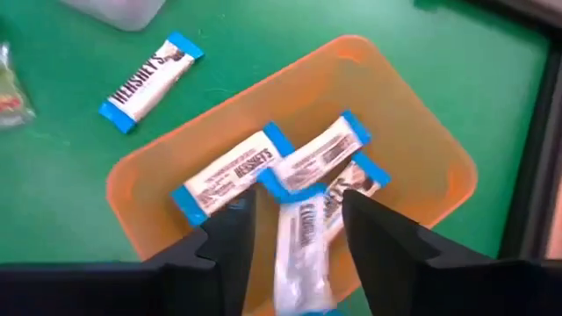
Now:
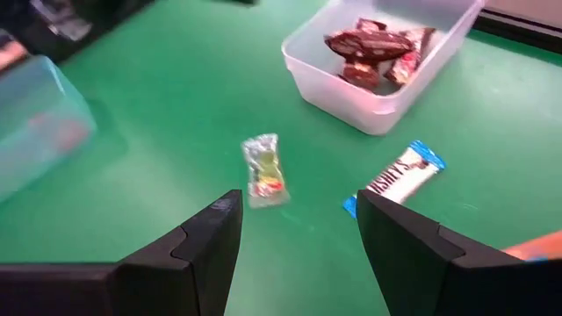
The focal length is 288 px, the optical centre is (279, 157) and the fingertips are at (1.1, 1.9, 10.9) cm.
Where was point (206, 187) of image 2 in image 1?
out of view
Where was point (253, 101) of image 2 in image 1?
out of view
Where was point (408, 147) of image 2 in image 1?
[166, 40]
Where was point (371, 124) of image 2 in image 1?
[126, 19]
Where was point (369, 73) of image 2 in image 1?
out of view
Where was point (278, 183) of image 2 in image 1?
[14, 100]
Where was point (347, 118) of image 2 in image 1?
[99, 15]
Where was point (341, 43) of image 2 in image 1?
out of view
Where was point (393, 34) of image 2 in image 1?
out of view
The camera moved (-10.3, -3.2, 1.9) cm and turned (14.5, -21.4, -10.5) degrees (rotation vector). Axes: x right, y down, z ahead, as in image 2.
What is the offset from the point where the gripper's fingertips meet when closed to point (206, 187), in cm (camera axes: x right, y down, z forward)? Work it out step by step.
Match in image 1: out of view, so can't triangulate
Depth by eye ≈ 29.0 cm
Right of the camera = (x − centre x) × depth / focal length = (206 − 279) × 29.0 / 288 = -7.4 cm
Down from the camera = (y − centre y) × depth / focal length = (187 − 157) × 29.0 / 288 = 3.0 cm
Offset = (right, down, depth) − fingertips = (-7.4, 3.0, 29.0) − (1.1, 1.9, 10.9) = (-8.5, 1.1, 18.1) cm
Is that point where the fingertips would close? no
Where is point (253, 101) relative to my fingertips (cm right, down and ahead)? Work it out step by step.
Match in image 1: out of view, so can't triangulate
Depth by eye ≈ 34.0 cm
Right of the camera = (x − centre x) × depth / focal length = (253 − 279) × 34.0 / 288 = -3.1 cm
Down from the camera = (y − centre y) × depth / focal length = (101 − 157) × 34.0 / 288 = -6.6 cm
Offset = (right, down, depth) − fingertips = (-3.1, -6.6, 34.0) − (1.1, 1.9, 10.9) = (-4.2, -8.5, 23.1) cm
Is that point where the fingertips would close? no
